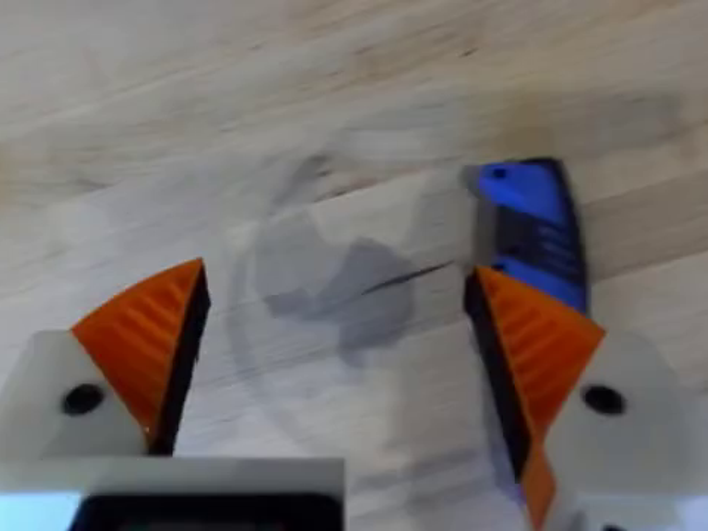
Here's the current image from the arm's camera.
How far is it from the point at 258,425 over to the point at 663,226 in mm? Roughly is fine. approximately 271 millimeters
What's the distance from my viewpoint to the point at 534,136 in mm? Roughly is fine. approximately 319 millimeters
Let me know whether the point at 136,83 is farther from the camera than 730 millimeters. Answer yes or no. no
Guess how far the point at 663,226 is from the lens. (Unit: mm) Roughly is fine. approximately 324 millimeters
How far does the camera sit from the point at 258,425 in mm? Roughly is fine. approximately 336 millimeters
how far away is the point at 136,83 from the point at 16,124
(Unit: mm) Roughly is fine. approximately 79 millimeters
